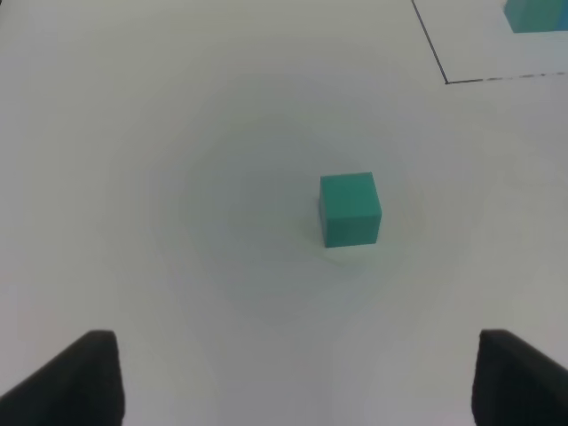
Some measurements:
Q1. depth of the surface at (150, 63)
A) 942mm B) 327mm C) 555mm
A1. C

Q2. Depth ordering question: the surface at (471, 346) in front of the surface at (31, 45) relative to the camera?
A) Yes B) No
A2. A

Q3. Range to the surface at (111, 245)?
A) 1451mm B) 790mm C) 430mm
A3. C

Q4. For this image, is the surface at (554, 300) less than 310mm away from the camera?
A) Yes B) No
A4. B

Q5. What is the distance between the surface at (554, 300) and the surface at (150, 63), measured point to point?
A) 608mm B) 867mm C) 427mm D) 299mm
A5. C

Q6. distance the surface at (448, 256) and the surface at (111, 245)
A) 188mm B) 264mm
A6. B

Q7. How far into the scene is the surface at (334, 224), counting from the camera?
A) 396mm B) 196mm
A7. A

